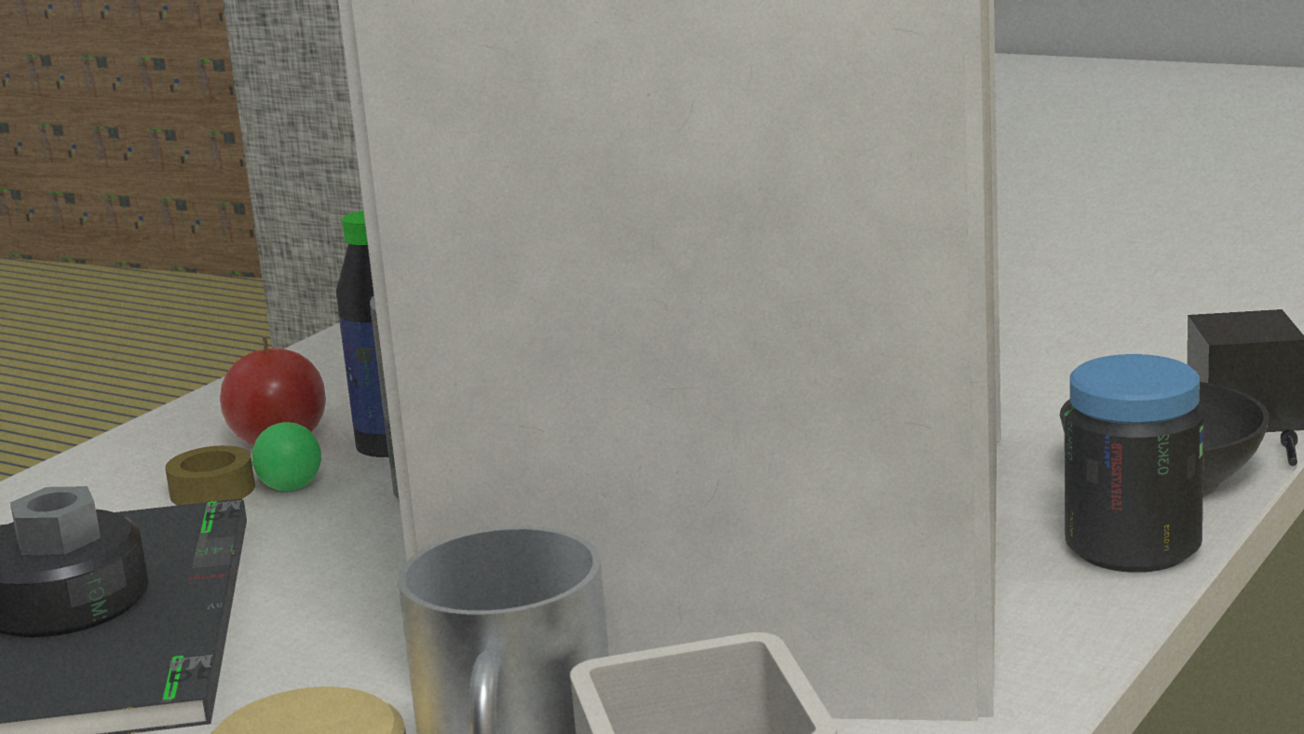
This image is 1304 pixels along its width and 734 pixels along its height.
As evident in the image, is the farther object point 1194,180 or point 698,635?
point 1194,180

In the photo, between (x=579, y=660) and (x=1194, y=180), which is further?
(x=1194, y=180)

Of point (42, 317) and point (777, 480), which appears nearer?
point (777, 480)

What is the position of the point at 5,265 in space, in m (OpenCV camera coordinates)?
(-1.563, -0.246, 5.028)

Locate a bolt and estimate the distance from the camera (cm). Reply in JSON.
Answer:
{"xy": [1290, 443], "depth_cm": 115.4}

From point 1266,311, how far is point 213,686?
0.642 meters

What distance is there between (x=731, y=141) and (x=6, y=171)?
4462 millimetres

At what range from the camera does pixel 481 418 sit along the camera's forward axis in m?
0.895

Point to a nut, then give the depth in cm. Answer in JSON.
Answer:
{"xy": [55, 521], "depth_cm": 102.0}

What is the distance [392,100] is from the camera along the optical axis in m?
0.852

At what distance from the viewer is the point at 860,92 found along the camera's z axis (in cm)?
82.0

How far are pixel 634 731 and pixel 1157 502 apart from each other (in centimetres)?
32.8

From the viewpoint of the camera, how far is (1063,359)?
132.7 cm

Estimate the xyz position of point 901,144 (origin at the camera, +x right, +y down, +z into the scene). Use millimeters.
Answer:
(99, -88, 825)

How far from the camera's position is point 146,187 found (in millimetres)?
4819

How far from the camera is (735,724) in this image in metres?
0.829

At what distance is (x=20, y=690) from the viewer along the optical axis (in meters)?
0.969

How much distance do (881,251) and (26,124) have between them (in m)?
4.396

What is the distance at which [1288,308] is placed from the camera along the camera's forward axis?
1387 mm
